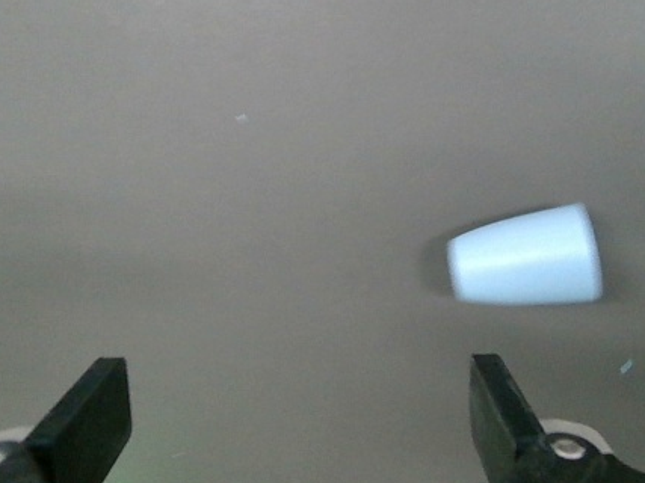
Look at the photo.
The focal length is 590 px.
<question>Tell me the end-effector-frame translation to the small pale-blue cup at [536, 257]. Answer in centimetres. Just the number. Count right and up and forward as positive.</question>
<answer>[17.4, -3.6, 31.7]</answer>
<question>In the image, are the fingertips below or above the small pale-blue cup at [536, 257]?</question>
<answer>Below</answer>
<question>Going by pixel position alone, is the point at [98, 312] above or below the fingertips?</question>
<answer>Above</answer>
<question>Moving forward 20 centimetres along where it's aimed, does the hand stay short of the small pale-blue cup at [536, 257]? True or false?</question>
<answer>True</answer>
